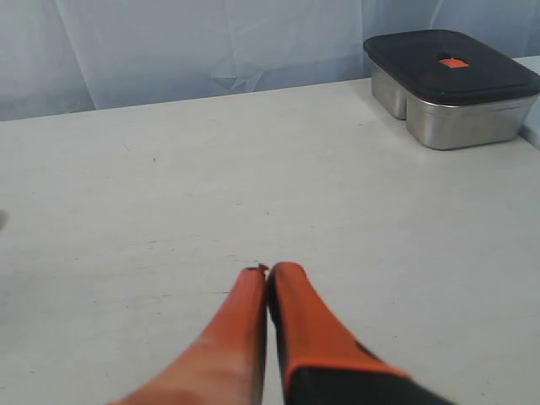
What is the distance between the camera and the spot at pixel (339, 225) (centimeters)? 40.5
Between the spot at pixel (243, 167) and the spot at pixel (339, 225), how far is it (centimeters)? 15.1
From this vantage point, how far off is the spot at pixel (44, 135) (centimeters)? 60.0
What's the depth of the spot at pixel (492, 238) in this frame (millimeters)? 378
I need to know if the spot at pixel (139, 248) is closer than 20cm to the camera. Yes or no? No
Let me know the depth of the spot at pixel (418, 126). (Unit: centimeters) 51.6
